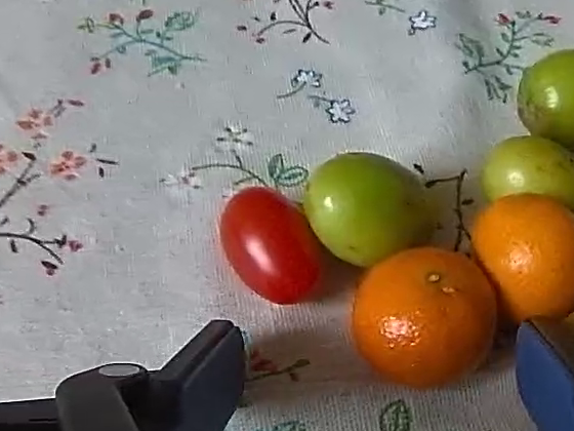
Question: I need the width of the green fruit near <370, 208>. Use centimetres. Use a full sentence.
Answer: The physical width of the green fruit near <370, 208> comes out to 2.8cm.

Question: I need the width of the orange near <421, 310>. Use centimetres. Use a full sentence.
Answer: The physical width of the orange near <421, 310> comes out to 3.1cm.

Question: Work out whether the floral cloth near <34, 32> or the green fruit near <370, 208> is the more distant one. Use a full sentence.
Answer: Looking at the floral cloth near <34, 32> and the green fruit near <370, 208>, the one further back is the floral cloth.

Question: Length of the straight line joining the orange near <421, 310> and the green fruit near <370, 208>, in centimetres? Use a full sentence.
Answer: Going straight from the orange near <421, 310> to the green fruit near <370, 208> covers 2.7cm.

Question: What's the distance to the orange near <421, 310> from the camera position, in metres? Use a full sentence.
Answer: From the lens, the orange near <421, 310> is about 0.159m away.

